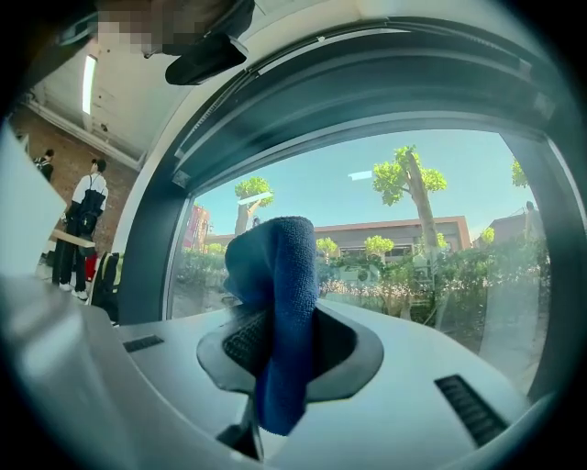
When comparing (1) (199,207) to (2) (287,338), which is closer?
(2) (287,338)

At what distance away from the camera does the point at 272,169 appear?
9.57 inches

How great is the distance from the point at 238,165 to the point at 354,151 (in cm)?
21.4

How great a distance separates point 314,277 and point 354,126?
0.670 feet

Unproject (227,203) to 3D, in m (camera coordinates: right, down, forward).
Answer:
(-0.148, -0.066, 0.288)

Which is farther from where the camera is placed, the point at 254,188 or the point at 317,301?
the point at 254,188

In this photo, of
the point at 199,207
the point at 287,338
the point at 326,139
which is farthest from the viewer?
the point at 199,207

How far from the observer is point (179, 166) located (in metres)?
0.265

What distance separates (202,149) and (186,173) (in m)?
0.131

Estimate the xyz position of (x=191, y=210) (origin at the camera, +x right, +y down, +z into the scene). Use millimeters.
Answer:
(-307, -66, 355)

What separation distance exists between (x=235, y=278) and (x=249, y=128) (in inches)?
9.26

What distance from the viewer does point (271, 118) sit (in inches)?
7.14

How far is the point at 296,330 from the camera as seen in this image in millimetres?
78

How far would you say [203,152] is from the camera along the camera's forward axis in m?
0.240

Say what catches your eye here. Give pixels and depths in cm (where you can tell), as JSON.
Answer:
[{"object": "blue cloth", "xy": [275, 265], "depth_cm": 9.5}, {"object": "window glass", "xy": [413, 211]}]

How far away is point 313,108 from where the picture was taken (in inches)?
6.38

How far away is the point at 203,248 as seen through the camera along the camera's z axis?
0.972ft

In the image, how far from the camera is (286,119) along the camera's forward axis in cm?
18.1
